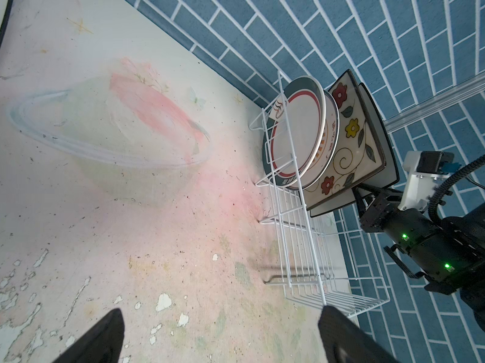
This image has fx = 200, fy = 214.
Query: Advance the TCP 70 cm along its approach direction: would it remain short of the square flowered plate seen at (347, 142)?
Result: No.
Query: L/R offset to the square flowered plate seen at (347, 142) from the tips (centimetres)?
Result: right: 23.7
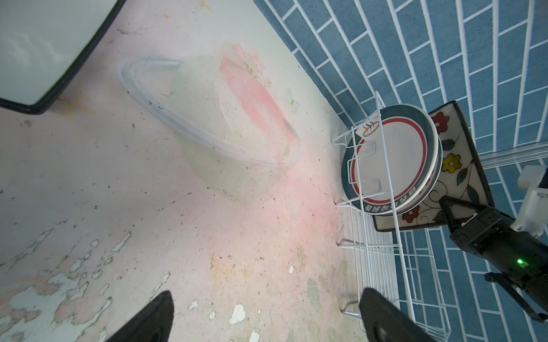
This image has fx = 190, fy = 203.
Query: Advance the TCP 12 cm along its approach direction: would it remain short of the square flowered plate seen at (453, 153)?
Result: Yes.
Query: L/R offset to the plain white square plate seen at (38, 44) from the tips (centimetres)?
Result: left: 16.4
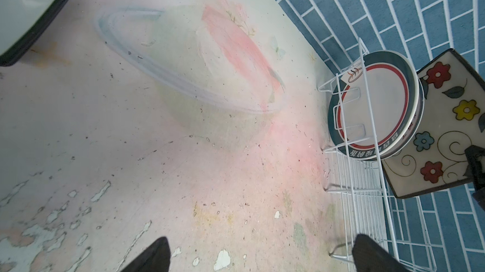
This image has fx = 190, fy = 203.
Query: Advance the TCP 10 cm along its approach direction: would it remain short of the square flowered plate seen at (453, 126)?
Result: Yes.
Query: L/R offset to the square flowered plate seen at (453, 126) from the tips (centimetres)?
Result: right: 31.9
